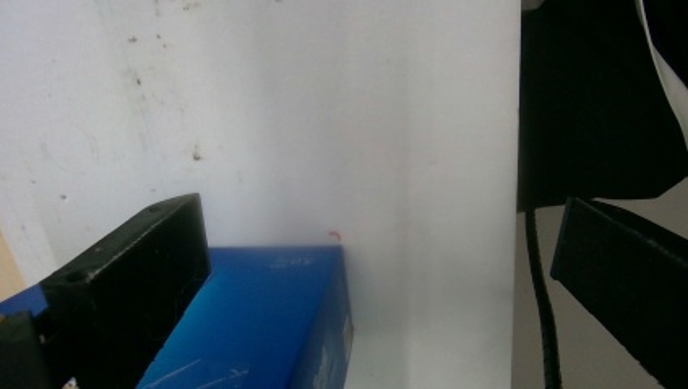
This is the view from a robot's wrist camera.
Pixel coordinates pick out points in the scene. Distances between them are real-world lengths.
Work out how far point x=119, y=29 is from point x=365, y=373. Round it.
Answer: 38 centimetres
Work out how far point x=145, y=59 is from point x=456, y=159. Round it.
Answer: 26 centimetres
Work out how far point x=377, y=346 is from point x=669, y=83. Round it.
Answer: 34 centimetres
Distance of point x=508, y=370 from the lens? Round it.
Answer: 32 centimetres
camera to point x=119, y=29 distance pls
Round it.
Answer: 28 centimetres
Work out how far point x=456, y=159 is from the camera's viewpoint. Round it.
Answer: 27 centimetres
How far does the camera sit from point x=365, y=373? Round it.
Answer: 35 centimetres
